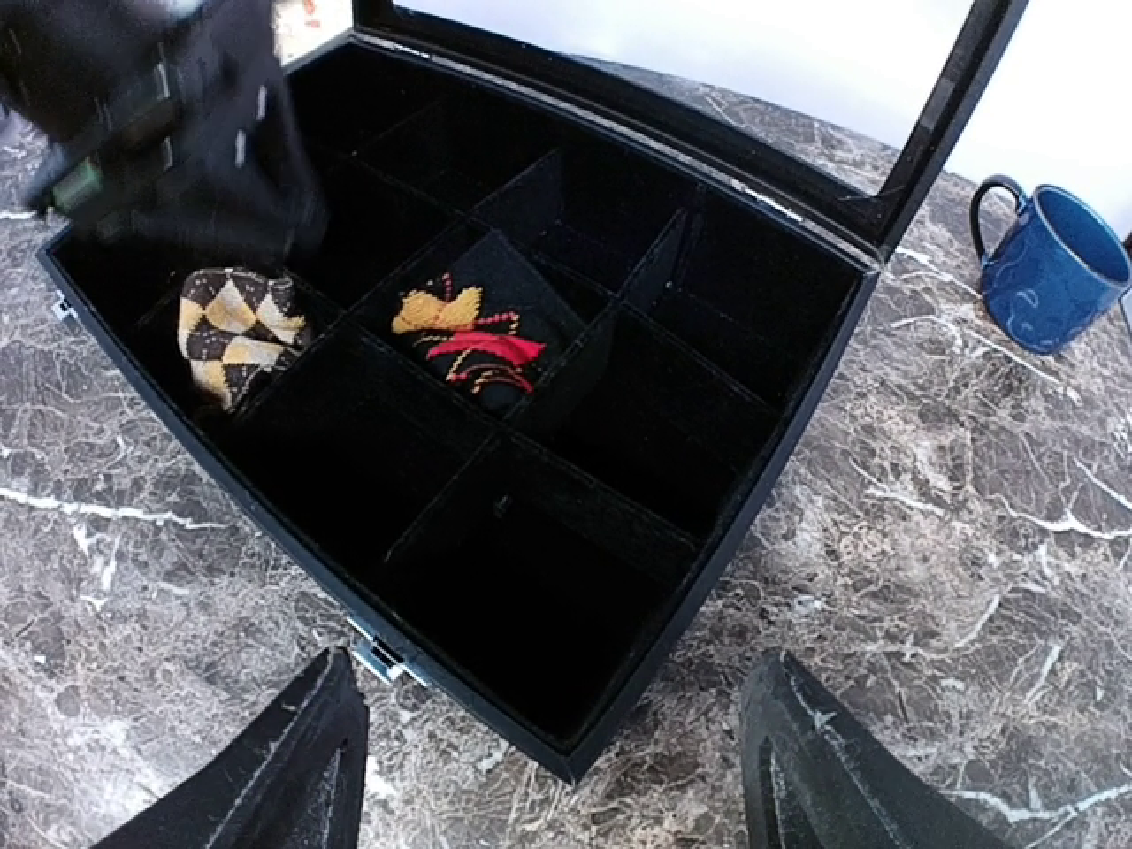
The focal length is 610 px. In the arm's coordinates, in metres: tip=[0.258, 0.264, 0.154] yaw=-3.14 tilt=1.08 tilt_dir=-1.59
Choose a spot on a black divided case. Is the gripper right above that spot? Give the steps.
Black divided case: pixel (520, 558)
Spot straight below the gripper: (540, 757)
Offset right in the picture ≈ -0.007 m
Offset up in the picture ≈ 0.087 m
Picture right, in the arm's axes = (cos(yaw), sin(yaw)) = (cos(-3.14), sin(-3.14)) = (-1.000, -0.002)
Picture up, in the arm's axes = (-sin(yaw), cos(yaw)) = (0.002, -1.000)
Move = offset right · picture right + offset up · picture up = -0.007 · (-1.000, -0.002) + 0.087 · (0.002, -1.000) = (0.007, -0.087) m
New position = tip + move = (0.258, 0.264) + (0.007, -0.087) = (0.265, 0.177) m
Distance to move = √(0.007² + (-0.087)²) = 0.087 m
Lined up (within 0.02 m)? 0.087 ≥ 0.02, so no
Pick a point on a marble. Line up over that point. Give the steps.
Marble: pixel (938, 552)
Spot straight below the gripper: (540, 757)
Offset right in the picture ≈ 0.199 m
Offset up in the picture ≈ 0.086 m
Picture right, in the arm's axes = (cos(yaw), sin(yaw)) = (cos(-3.14), sin(-3.14)) = (-1.000, -0.002)
Picture up, in the arm's axes = (-sin(yaw), cos(yaw)) = (0.002, -1.000)
Move = offset right · picture right + offset up · picture up = 0.199 · (-1.000, -0.002) + 0.086 · (0.002, -1.000) = (-0.199, -0.086) m
New position = tip + move = (0.258, 0.264) + (-0.199, -0.086) = (0.059, 0.178) m
Distance to move = √((-0.199)² + (-0.086)²) = 0.217 m
Lined up before moving (within 0.02 m)? 0.217 ≥ 0.02, so no
